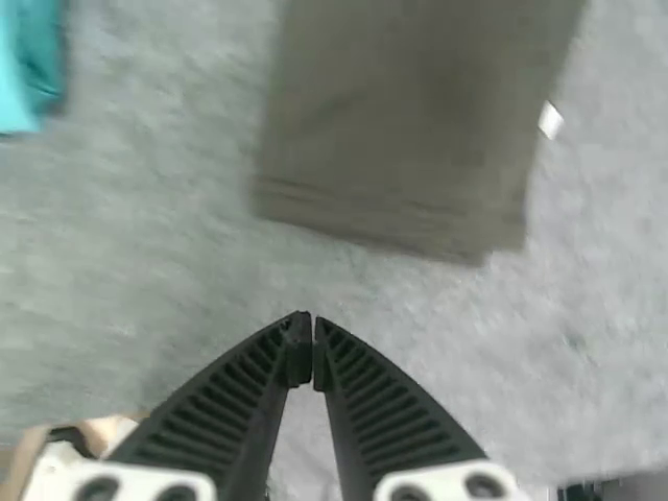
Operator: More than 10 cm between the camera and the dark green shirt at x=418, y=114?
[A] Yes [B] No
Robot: A
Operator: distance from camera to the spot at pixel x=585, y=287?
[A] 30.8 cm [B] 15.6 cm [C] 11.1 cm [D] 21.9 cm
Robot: A
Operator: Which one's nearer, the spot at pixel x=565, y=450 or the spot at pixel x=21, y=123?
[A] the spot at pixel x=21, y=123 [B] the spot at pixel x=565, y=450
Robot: A
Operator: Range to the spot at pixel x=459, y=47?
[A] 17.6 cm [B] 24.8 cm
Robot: B
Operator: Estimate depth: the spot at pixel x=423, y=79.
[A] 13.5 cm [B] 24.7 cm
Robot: B
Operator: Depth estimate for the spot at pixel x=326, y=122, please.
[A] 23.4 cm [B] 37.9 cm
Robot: A
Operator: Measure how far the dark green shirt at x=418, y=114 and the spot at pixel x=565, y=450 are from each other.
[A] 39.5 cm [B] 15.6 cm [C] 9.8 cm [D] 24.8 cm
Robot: D
